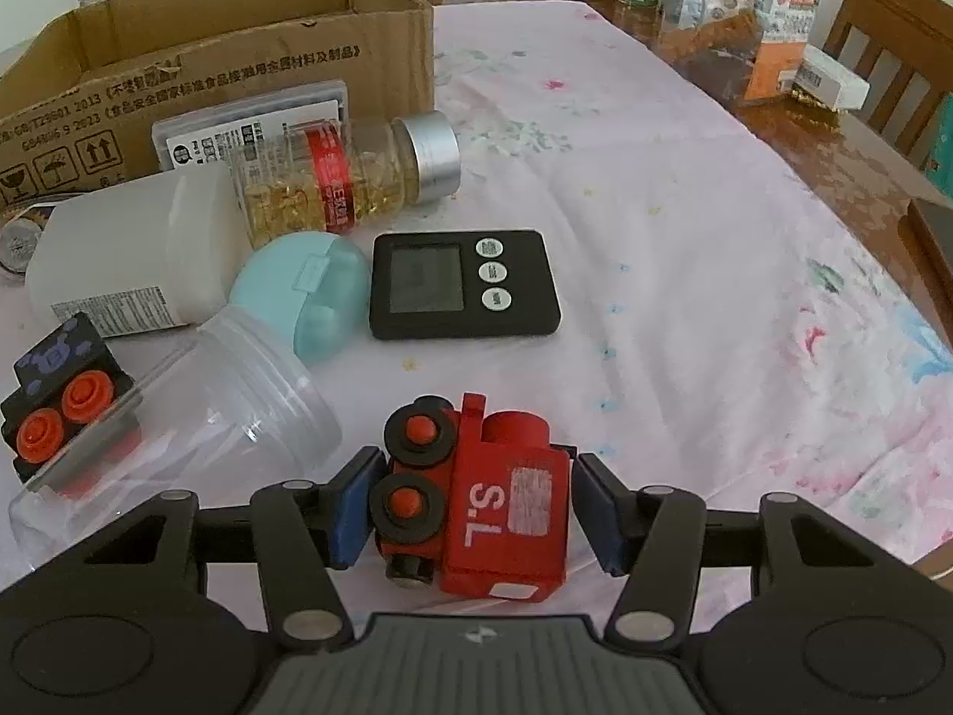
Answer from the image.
Cutting away the image from the top down, is the red toy train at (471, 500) gone before the black timer?
No.
If the two objects were slid sideways until they lined up along the camera's line of sight, which would be blocked from view, the red toy train or the black timer?
The black timer.
If this photo were rotated 180 degrees, which side would the cardboard box at (64, 122) be on, left or right?
Right.
Is the part of the cardboard box at (64, 122) lost if only the left half of the frame is kept?
No.
